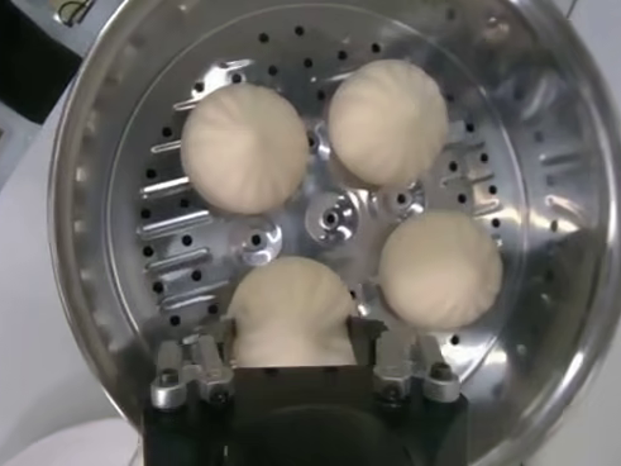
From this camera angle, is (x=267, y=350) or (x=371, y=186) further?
(x=371, y=186)

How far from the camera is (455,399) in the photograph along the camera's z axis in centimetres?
15.5

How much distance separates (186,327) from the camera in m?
0.25

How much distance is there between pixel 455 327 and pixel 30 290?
36.7 centimetres

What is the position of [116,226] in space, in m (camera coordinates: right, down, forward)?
(-0.116, -0.004, 0.241)

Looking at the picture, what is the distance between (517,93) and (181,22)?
0.677ft

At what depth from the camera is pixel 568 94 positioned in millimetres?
241

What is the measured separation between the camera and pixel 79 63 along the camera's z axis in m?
0.84

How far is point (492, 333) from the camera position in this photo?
0.27 meters

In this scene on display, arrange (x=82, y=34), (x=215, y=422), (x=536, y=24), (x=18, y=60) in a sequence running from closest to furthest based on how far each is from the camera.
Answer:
(x=215, y=422) → (x=536, y=24) → (x=18, y=60) → (x=82, y=34)

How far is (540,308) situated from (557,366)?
1.52 inches

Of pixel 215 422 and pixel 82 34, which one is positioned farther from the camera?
pixel 82 34

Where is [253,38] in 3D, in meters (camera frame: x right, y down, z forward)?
(-0.037, -0.126, 0.270)

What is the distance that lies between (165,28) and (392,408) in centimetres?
21.8

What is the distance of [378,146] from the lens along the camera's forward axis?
0.24 metres

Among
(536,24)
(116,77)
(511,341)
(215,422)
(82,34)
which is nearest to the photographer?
(215,422)

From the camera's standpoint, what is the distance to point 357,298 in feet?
0.90

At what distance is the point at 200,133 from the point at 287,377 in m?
0.14

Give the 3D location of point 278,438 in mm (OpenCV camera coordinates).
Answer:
(-10, 65, 129)

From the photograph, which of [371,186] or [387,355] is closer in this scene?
[387,355]

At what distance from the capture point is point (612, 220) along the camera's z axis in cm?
22.9

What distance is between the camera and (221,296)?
0.26m

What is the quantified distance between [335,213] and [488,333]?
0.12 meters
